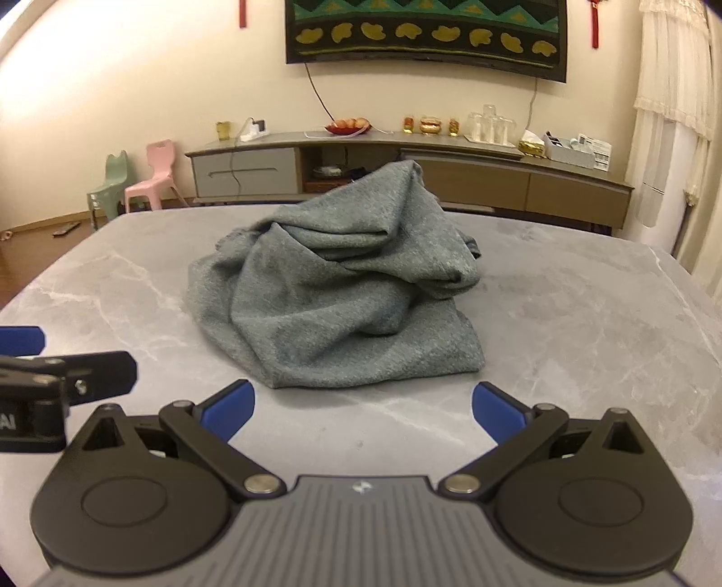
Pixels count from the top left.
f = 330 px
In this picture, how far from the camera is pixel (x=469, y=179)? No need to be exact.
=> around 1.4 m
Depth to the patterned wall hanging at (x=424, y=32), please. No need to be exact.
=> around 1.2 m
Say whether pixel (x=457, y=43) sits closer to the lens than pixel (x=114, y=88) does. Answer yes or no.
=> yes
